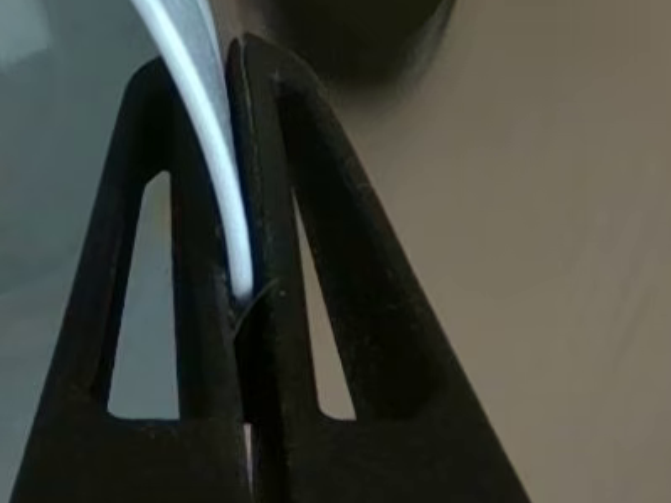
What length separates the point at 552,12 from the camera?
60.7 cm

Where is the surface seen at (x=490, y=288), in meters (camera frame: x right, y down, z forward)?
(0.071, 0.016, 0.545)

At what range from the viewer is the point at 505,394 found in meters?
0.52

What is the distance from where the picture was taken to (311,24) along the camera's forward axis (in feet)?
1.65

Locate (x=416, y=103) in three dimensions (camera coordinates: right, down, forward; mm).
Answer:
(43, -83, 614)

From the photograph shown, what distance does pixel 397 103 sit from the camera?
60.9 centimetres

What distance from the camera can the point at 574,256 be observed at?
53.6 centimetres

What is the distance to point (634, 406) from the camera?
0.49 metres

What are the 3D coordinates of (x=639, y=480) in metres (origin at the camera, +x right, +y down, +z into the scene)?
(0.118, 0.089, 0.476)

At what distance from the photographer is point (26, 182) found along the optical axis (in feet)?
0.49

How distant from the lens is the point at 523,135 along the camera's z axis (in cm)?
58.0

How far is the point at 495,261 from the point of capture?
1.808 ft
